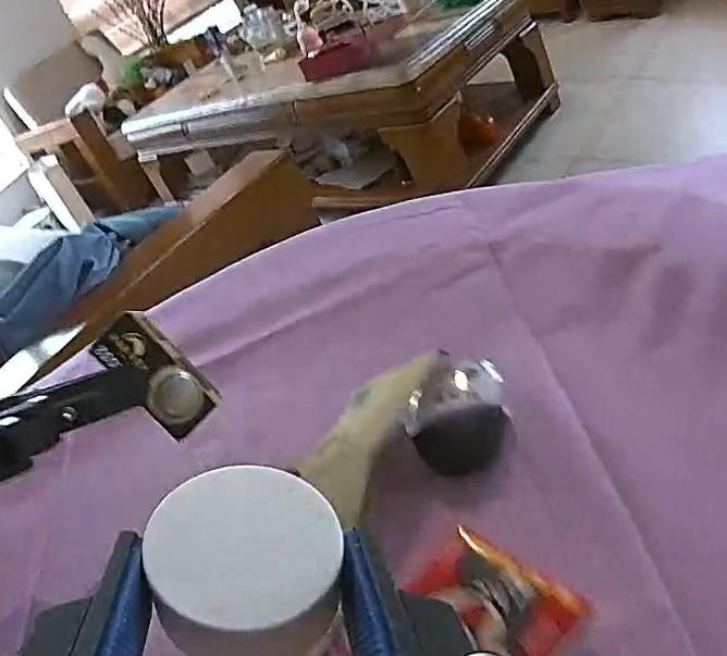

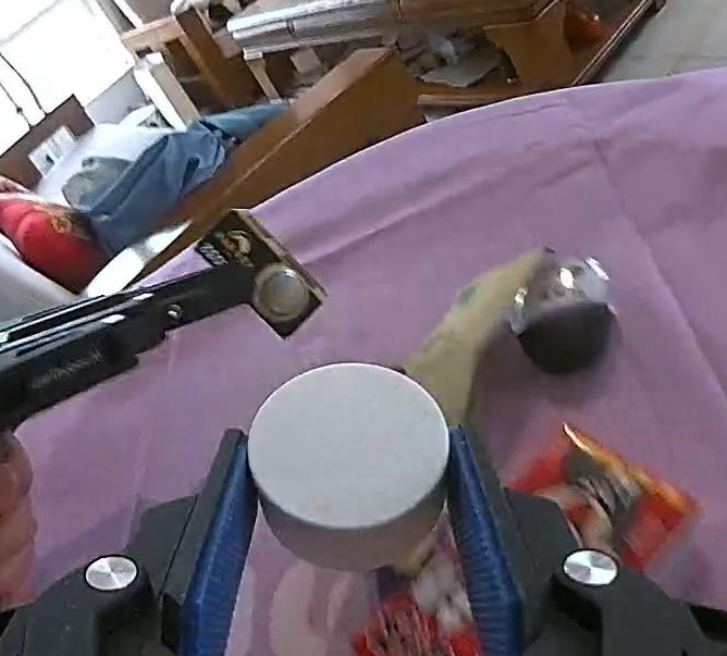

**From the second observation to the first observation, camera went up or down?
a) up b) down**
a) up

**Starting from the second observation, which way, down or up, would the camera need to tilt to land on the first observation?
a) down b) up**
b) up

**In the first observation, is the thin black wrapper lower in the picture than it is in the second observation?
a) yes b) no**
a) yes

